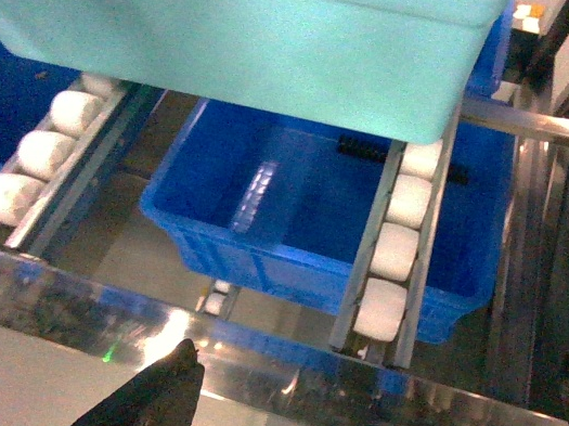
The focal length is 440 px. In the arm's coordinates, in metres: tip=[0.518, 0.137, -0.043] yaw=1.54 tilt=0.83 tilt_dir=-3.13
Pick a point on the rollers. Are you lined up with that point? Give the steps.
Rollers: at (395, 249)
Where the gripper would land if lowered vertically: (371, 372)
Gap right in the image ≈ 0.014 m
Gap up in the image ≈ 0.066 m
Image right, in the arm's axes = (cos(yaw), sin(yaw)) = (cos(1.54), sin(1.54)) = (0.031, 1.000)
Image up, in the arm's axes = (-sin(yaw), cos(yaw)) = (-1.000, 0.031)
Move = gap right × image right + gap up × image up = 0.014 × (0.031, 1.000) + 0.066 × (-1.000, 0.031) = (-0.066, 0.016) m
Target = tip + move = (0.518, 0.137) + (-0.066, 0.016) = (0.452, 0.153) m
Distance to move = √((-0.066)² + 0.016²) = 0.068 m
Lined up (within 0.02 m)? 0.068 ≥ 0.02, so no
